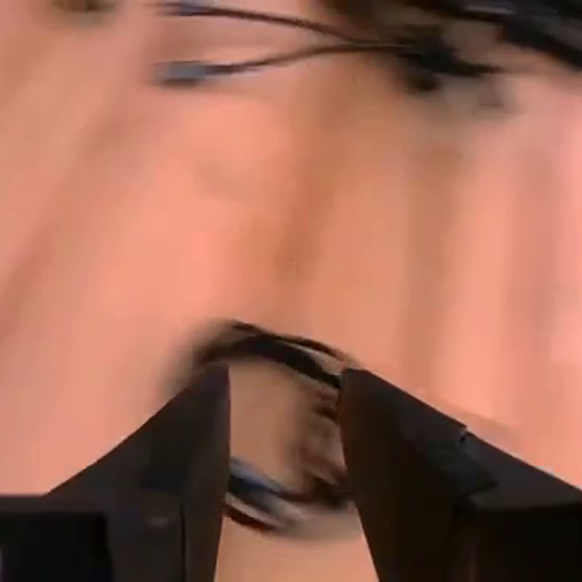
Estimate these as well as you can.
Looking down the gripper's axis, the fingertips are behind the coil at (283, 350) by 14.2 cm.
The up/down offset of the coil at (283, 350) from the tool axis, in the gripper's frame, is 6.4 cm down.
